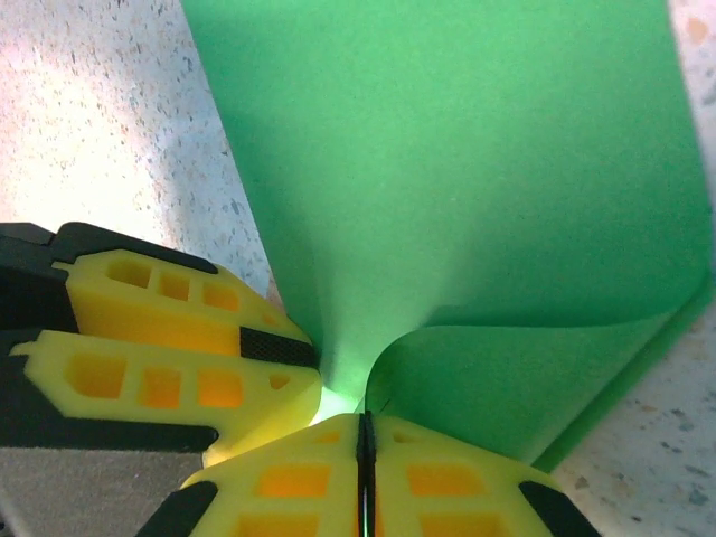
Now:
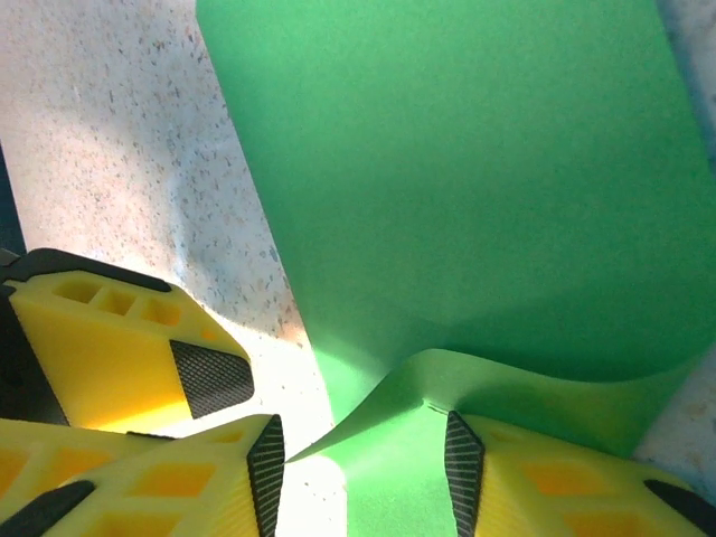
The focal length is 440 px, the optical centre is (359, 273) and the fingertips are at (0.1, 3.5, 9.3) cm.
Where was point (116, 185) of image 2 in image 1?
[81, 150]
